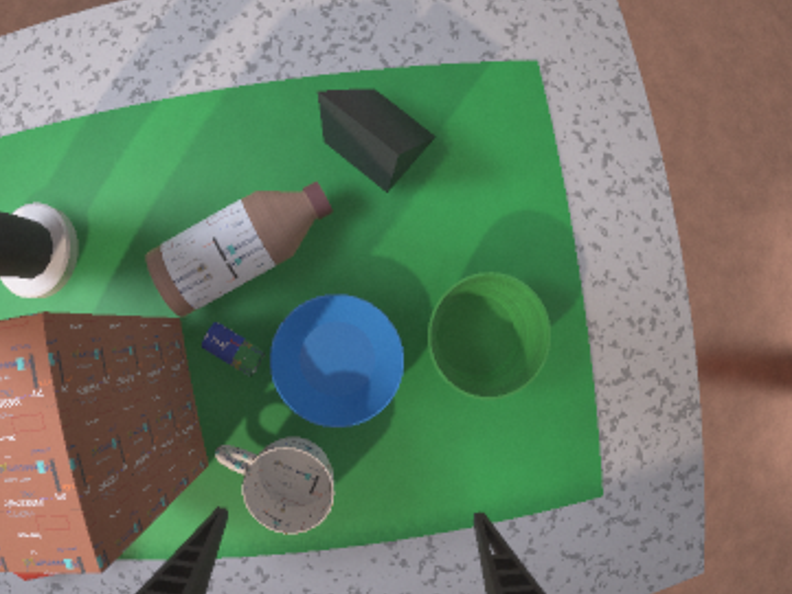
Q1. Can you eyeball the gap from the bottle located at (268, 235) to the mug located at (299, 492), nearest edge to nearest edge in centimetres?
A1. 11.1

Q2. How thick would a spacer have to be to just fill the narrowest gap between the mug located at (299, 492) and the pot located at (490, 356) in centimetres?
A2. 11.5

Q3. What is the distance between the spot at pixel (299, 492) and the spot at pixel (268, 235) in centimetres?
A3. 22.5

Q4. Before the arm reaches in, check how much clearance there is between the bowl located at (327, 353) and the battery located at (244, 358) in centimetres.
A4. 1.2

